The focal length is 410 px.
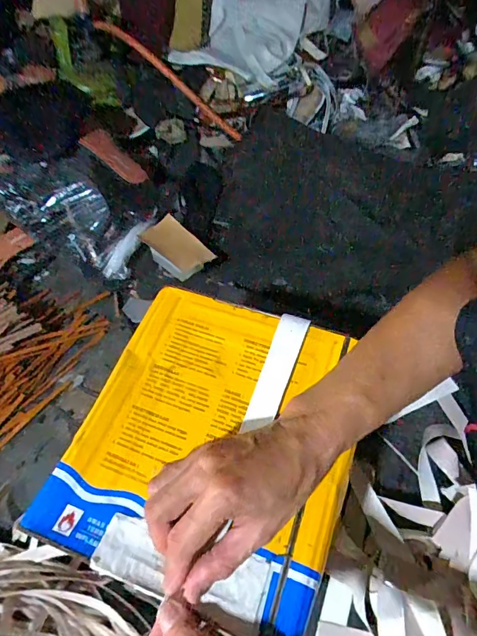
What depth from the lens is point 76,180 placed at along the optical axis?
2.680 ft

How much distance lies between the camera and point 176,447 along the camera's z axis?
13.92 inches

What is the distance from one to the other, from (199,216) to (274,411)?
2.116ft

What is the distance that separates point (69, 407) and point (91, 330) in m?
0.152

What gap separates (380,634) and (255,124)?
101.3 cm

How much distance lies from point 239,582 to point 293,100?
109.9cm

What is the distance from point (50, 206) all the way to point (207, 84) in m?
0.594

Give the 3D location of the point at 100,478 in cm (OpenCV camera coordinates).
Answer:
(-11.5, 13.3, 33.7)

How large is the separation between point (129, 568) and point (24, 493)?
35.8 centimetres

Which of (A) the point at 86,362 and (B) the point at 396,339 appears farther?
(A) the point at 86,362

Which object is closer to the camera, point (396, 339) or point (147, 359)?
point (396, 339)

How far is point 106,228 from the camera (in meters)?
0.830

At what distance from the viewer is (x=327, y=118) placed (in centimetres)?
103.5

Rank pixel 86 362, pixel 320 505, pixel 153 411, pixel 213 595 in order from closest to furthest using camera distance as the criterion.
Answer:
pixel 213 595
pixel 320 505
pixel 153 411
pixel 86 362

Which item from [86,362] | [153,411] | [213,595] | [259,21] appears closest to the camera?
[213,595]

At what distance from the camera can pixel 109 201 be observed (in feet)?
2.747

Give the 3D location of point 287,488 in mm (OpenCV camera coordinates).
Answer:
(33, 115, 275)

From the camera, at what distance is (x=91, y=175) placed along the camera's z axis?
81.9 cm

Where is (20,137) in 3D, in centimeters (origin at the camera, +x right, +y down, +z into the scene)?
(-42.5, -35.1, 79.2)

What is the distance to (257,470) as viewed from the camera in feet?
0.888

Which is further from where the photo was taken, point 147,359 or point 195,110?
point 195,110

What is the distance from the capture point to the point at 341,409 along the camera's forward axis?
0.308 meters

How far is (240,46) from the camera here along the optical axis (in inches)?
45.04
